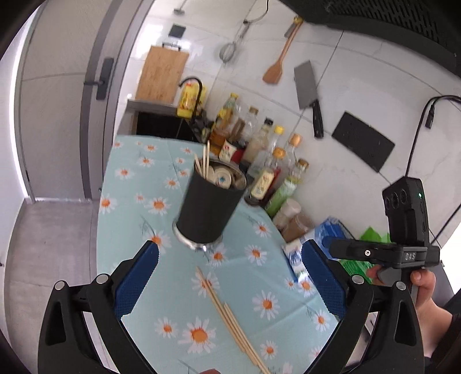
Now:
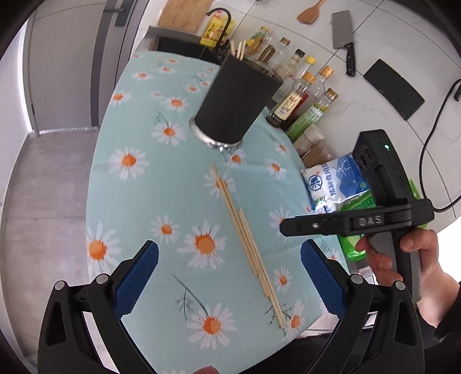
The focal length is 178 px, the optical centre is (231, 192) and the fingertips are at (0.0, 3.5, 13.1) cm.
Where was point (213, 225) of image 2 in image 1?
[203, 320]
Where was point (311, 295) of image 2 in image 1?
[299, 355]
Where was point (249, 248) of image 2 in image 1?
[236, 333]
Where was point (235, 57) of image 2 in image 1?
[200, 174]
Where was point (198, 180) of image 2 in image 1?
[186, 284]
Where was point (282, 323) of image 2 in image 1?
out of view
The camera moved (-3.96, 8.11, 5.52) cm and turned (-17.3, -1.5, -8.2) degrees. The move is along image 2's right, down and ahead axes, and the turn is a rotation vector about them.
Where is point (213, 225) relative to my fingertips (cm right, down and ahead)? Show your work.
Same point in image 1: (203, 320)
Lens distortion: too large to triangulate
Depth ≈ 24.0 cm
Right of the camera = (x - centre x) * depth / focal length = (213 - 231) * 24.0 / 178 = -2.4 cm
Down from the camera = (y - centre y) * depth / focal length = (225 - 192) * 24.0 / 178 = 4.4 cm
From the fingertips = (right, down, depth) - fingertips = (-2.4, 4.4, 24.0) - (0.0, 3.5, 13.1) = (-2.4, 0.9, 10.9) cm
Is that point where the fingertips would close? no
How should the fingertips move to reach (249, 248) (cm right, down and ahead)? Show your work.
Same point in image 1: (236, 333)
Lens distortion: too large to triangulate
Depth ≈ 24.4 cm
Right of the camera ≈ 2.5 cm
Down from the camera ≈ 8.0 cm
From the fingertips = (right, down, depth) - fingertips = (2.5, 8.0, 24.4) - (0.0, 3.5, 13.1) = (2.5, 4.5, 11.3) cm
Is that point where the fingertips would close? no
